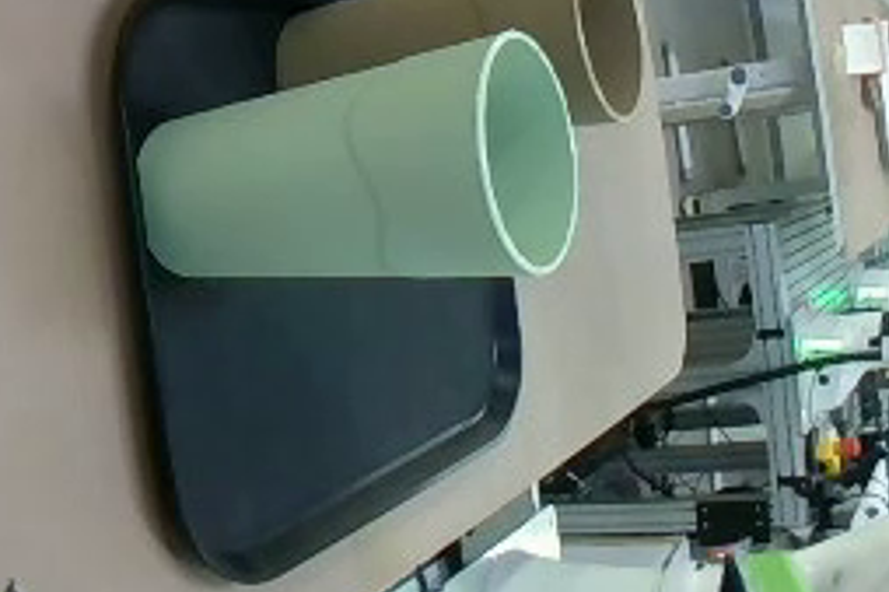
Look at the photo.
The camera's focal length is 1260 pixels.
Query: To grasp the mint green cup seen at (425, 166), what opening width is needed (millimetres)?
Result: 72 millimetres
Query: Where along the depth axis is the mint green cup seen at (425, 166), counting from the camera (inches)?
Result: 16.5 inches
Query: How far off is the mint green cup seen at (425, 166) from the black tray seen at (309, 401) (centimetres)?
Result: 20.5 centimetres
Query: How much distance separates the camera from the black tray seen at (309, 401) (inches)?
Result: 23.0 inches
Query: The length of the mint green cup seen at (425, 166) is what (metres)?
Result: 0.172 metres
